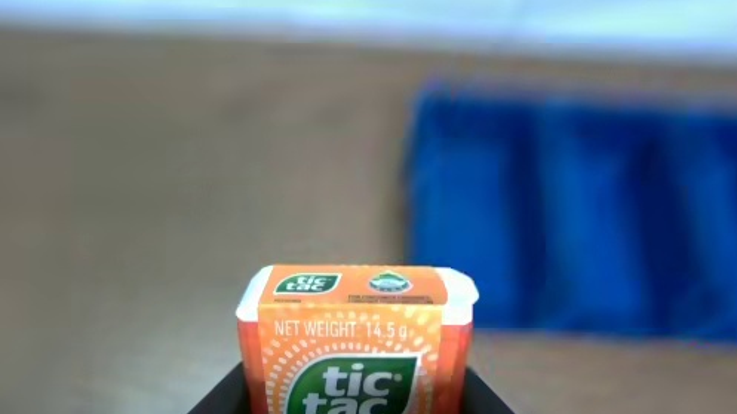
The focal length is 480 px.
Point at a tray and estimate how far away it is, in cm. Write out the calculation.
Position in the image: (623, 215)
Endpoints: (612, 334), (626, 106)
Apparent size = √((626 − 612)² + (334 − 106)²) = 228 px
Physical size ≈ 17.1 cm
Depth = focal length × physical size ÷ apparent size = 480 × 17.1 ÷ 228 = 36.0 cm
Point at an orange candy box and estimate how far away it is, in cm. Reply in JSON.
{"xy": [356, 379], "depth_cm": 7.5}
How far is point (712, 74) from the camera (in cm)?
43.2
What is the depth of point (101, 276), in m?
0.34
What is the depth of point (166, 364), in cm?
32.5
